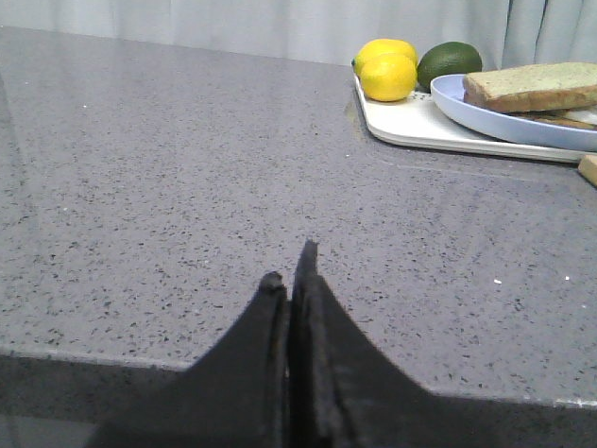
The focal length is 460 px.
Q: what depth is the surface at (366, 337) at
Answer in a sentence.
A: The distance from the camera to the surface at (366, 337) is 3.5 in.
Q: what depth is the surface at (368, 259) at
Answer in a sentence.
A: The distance from the camera to the surface at (368, 259) is 10.5 in.
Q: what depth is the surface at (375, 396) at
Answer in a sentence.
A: The distance from the camera to the surface at (375, 396) is 2.7 in.
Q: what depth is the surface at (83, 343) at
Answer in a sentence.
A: The distance from the camera to the surface at (83, 343) is 7.6 in.
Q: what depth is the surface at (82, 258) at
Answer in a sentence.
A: The distance from the camera to the surface at (82, 258) is 9.5 in.
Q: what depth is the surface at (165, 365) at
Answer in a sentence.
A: The distance from the camera to the surface at (165, 365) is 7.4 in.
